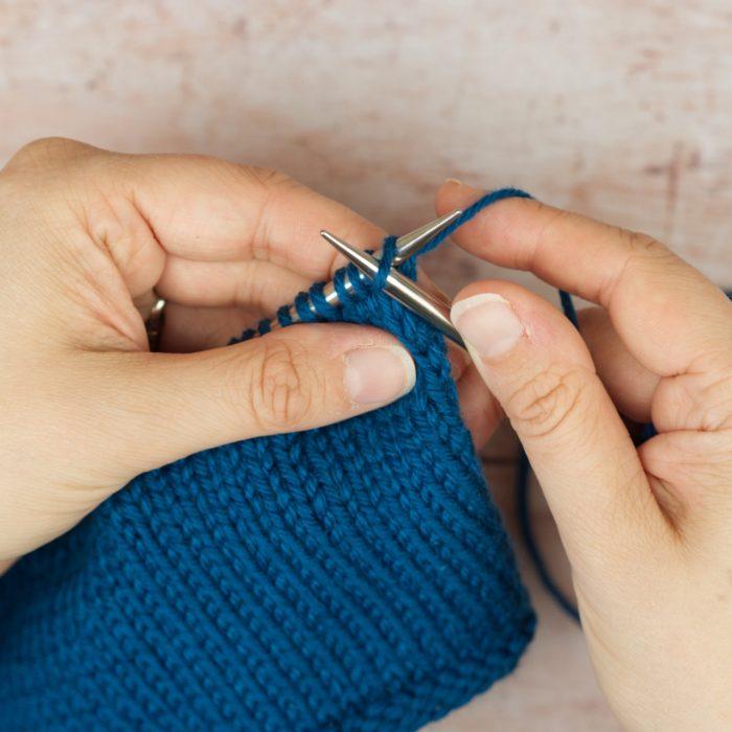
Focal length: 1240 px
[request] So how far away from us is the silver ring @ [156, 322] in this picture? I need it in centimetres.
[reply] It's 27.7 centimetres away.
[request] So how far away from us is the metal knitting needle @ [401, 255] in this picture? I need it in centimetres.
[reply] It's 23.6 centimetres away.
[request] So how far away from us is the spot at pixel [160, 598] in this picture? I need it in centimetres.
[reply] It's 25.8 centimetres away.
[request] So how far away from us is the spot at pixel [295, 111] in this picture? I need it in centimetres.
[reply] It's 29.5 centimetres away.
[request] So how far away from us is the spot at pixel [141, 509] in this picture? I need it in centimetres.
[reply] It's 25.6 centimetres away.
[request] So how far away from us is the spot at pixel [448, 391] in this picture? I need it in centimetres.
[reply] It's 24.2 centimetres away.
